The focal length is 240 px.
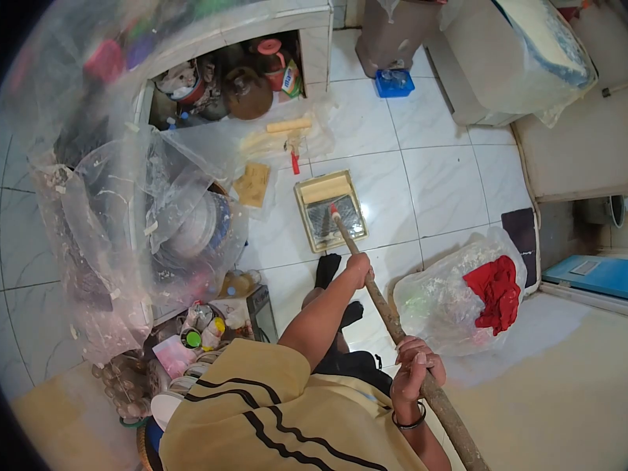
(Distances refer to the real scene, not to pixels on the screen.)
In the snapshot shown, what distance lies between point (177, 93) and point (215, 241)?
2.248 ft

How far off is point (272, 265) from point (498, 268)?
3.415 feet

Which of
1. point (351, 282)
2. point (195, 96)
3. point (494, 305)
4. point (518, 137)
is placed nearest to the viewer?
point (351, 282)

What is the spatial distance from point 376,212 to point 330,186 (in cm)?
27.2

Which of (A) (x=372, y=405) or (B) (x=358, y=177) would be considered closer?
(A) (x=372, y=405)

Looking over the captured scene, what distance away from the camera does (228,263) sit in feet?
3.03

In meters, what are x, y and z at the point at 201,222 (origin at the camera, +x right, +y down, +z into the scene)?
(-0.430, -0.049, 0.847)

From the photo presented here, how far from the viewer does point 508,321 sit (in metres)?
0.67

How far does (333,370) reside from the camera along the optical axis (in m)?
0.44

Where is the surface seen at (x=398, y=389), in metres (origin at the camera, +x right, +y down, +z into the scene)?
(0.114, 0.218, 0.276)

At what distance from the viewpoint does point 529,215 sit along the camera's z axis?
112.0cm

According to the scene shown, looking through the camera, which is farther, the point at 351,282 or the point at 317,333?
the point at 351,282

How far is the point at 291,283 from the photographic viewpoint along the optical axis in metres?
1.20

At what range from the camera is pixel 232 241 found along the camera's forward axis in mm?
931

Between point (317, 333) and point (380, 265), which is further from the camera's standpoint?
point (380, 265)

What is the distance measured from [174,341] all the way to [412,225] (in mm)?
1251

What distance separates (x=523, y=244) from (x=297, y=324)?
1.54 m

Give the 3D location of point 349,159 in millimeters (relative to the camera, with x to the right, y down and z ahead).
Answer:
(179, -394, 1199)

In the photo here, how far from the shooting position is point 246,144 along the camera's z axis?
47.18 inches

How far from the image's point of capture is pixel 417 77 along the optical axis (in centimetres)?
114.3

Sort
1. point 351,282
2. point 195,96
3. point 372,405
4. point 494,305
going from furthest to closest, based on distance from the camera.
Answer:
point 195,96 → point 494,305 → point 351,282 → point 372,405

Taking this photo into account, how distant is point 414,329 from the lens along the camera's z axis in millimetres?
927

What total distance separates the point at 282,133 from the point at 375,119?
19.98 inches
